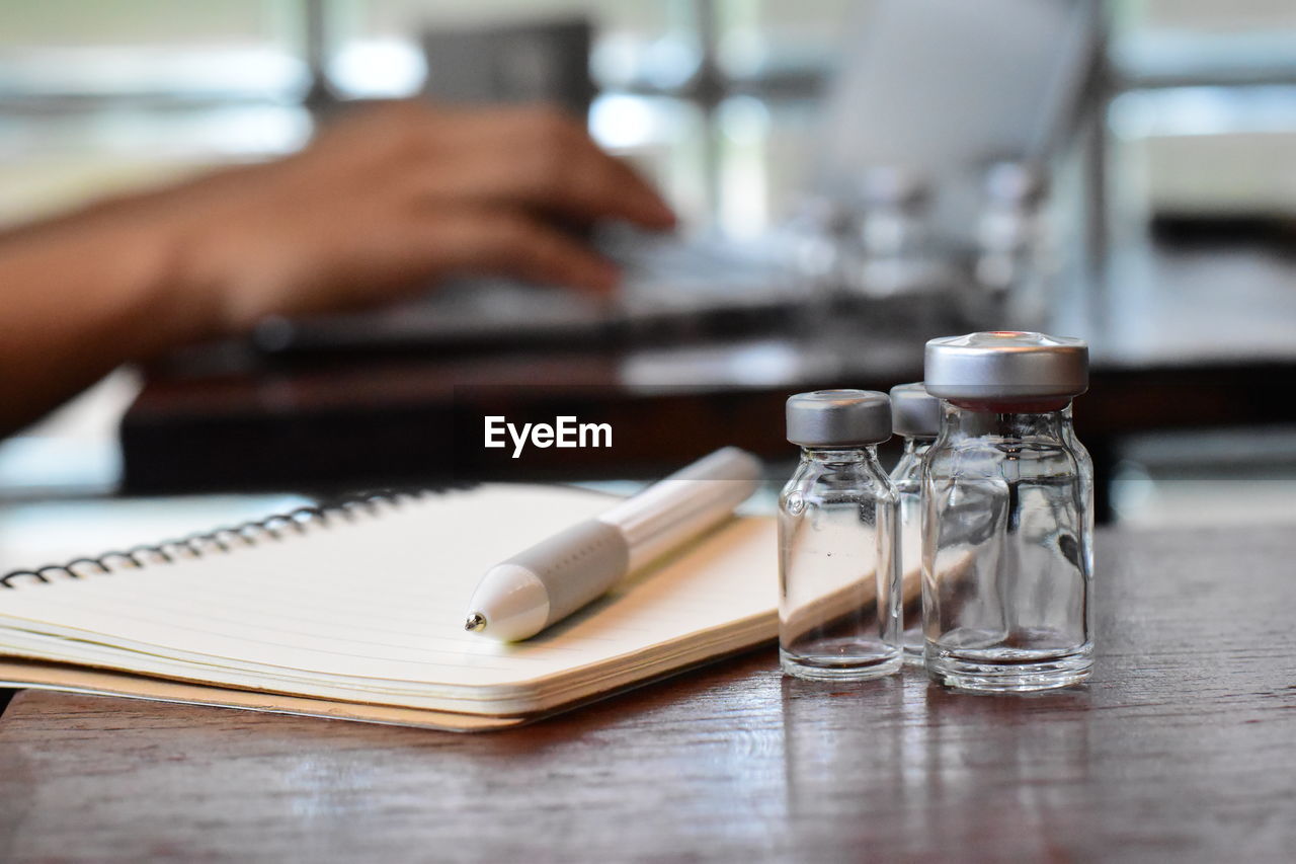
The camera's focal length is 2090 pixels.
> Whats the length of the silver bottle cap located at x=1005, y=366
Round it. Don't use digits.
Two centimetres
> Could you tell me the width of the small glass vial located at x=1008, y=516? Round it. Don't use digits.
Two centimetres
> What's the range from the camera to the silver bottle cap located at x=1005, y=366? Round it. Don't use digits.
Twenty-seven centimetres
